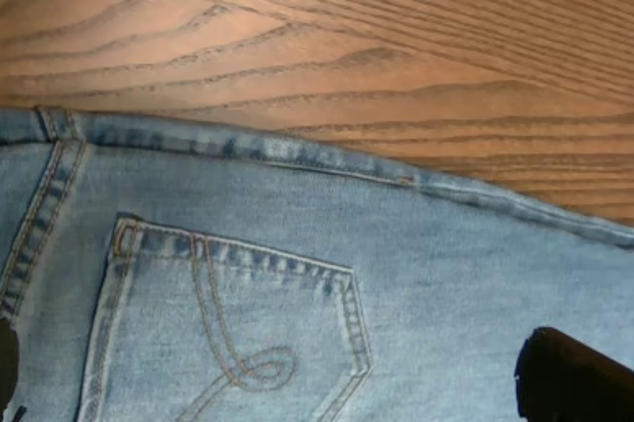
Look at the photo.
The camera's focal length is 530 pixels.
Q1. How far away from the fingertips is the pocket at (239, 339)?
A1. Roughly 156 mm.

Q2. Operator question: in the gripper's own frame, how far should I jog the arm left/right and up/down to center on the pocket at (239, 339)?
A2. 14 mm to the left; 109 mm down.

